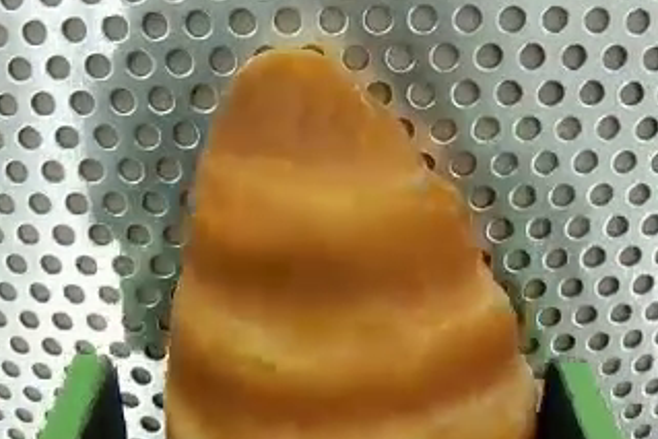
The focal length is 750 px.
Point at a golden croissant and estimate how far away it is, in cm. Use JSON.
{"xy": [353, 384], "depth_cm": 10.8}
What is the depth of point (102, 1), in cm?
13.0
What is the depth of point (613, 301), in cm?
15.0
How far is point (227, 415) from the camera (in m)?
0.112
